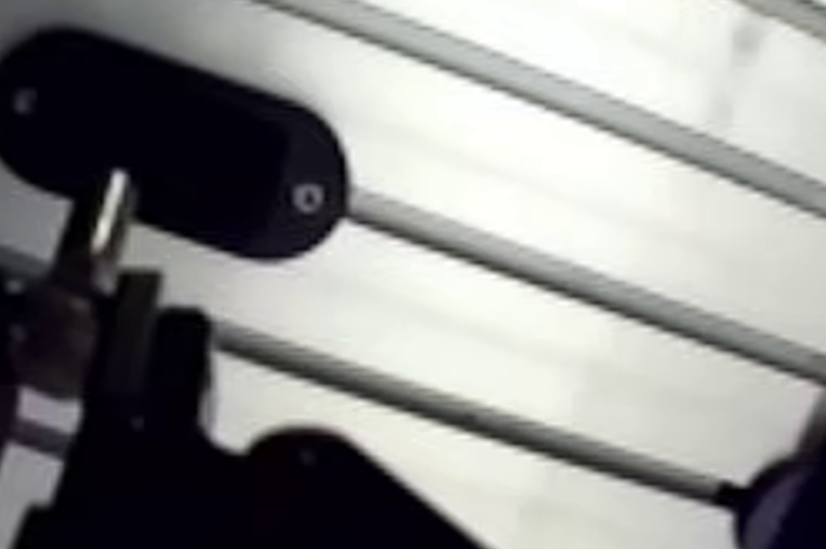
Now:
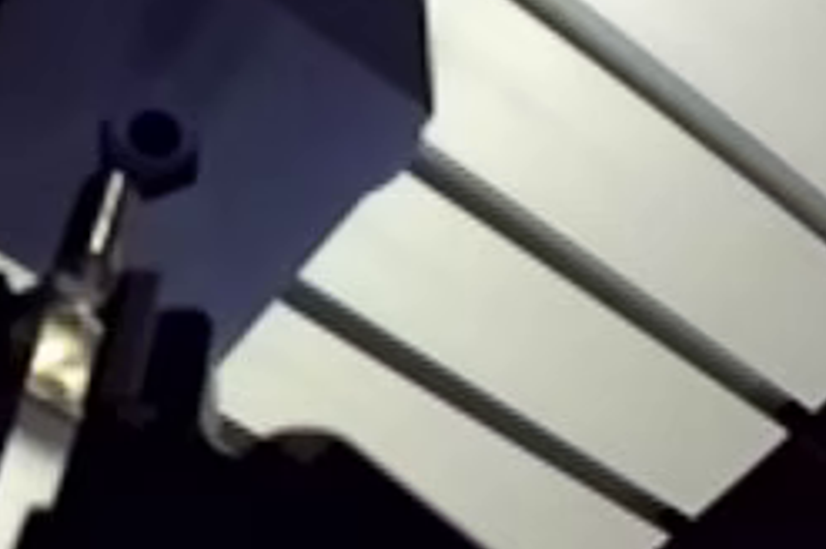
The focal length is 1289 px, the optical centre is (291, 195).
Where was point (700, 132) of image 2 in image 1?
out of view
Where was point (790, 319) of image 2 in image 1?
out of view
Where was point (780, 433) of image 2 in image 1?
out of view
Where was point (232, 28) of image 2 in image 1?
out of view
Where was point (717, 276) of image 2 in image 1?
out of view
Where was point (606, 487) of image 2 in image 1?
out of view
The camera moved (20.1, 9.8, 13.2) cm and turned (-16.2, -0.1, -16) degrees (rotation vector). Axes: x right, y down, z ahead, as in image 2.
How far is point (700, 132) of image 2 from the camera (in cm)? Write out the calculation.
Same point in image 1: out of view, so can't triangulate
Estimated depth ≈ 30.8 cm
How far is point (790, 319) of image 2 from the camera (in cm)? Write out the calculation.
Same point in image 1: out of view, so can't triangulate
Estimated depth ≈ 32.5 cm
